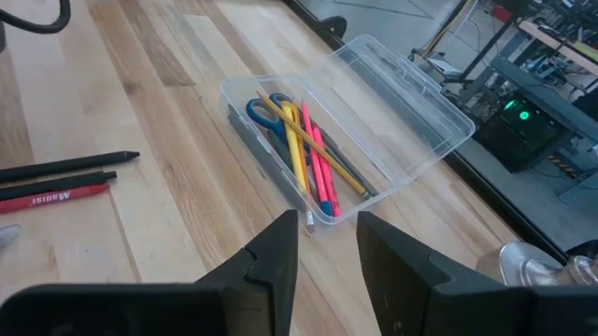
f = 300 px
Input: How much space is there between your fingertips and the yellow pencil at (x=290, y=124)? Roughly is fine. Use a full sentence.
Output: The gap from the gripper tips to the yellow pencil at (x=290, y=124) is around 27 centimeters.
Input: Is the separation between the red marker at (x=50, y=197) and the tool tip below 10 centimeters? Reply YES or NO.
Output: NO.
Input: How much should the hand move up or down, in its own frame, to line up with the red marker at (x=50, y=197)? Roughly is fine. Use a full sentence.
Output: For the arm to point straight at the red marker at (x=50, y=197), its up/down shift in the gripper frame is 4 centimeters down.
